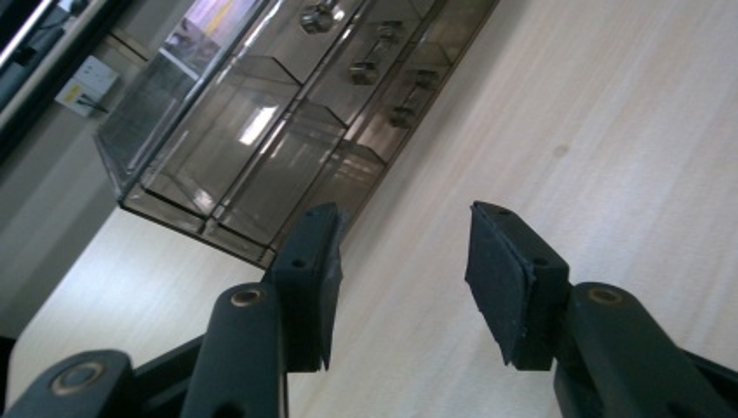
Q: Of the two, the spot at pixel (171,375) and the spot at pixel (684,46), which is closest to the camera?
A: spot at pixel (171,375)
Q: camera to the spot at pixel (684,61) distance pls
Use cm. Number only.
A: 15.3
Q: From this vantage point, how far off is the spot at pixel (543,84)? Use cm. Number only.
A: 18.6
